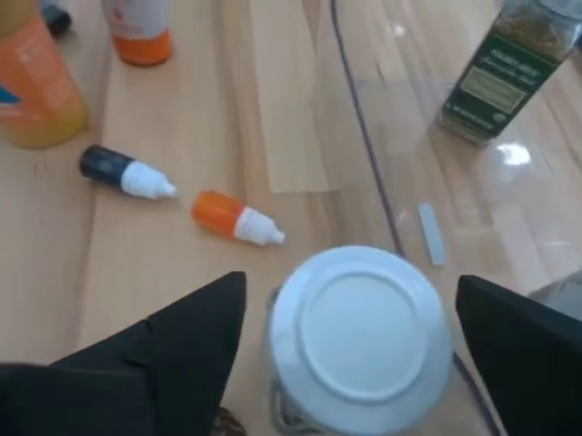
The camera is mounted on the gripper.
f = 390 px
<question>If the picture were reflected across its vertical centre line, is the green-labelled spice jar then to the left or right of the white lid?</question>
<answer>left</answer>
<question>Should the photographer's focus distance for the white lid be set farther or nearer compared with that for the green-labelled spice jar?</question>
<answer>nearer</answer>
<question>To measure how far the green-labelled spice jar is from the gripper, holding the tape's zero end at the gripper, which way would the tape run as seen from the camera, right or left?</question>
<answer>right</answer>
